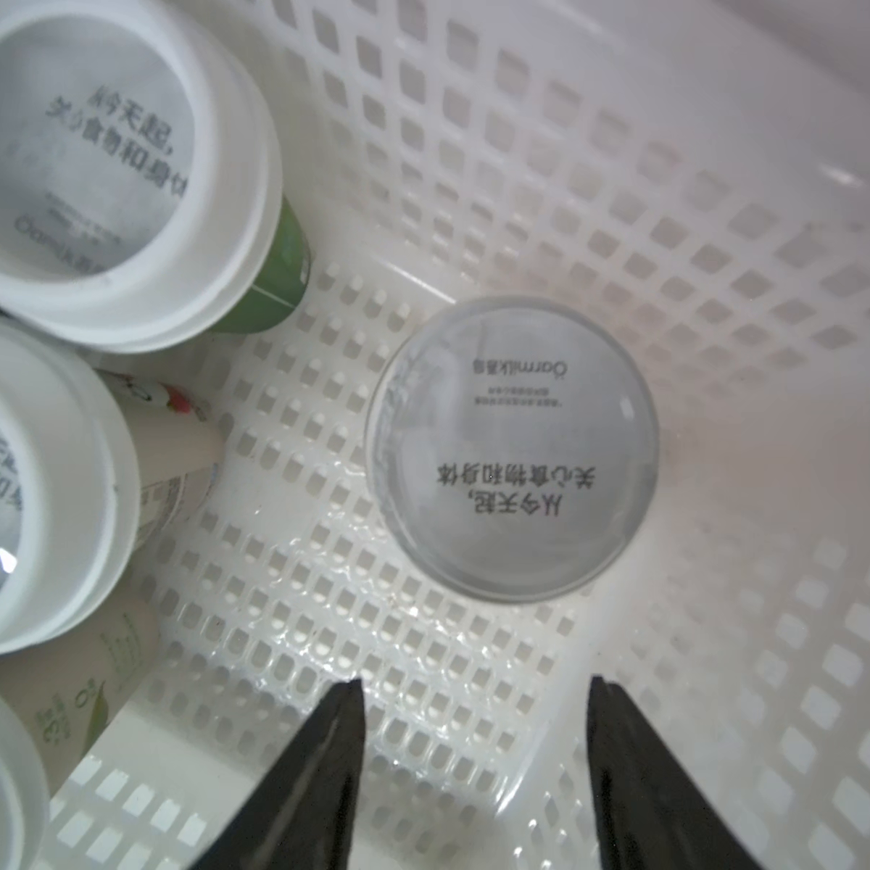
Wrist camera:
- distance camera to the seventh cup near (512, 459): 11.6cm
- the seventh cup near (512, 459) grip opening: 7.0cm
